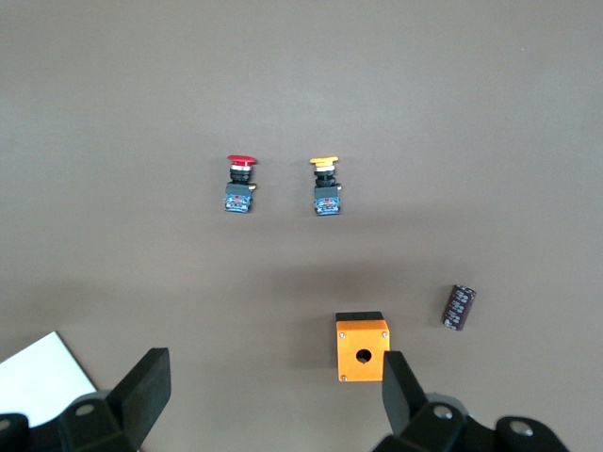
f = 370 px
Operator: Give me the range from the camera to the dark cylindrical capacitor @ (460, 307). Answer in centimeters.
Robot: ~53 centimeters
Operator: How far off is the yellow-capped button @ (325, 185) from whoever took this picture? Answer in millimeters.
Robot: ~503 millimeters
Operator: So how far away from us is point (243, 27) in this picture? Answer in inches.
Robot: ~19 inches
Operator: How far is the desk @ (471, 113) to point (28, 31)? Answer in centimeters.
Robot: ~63 centimeters
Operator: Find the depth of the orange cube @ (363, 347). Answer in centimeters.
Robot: ~51 centimeters
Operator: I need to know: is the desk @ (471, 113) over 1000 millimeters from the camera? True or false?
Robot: false
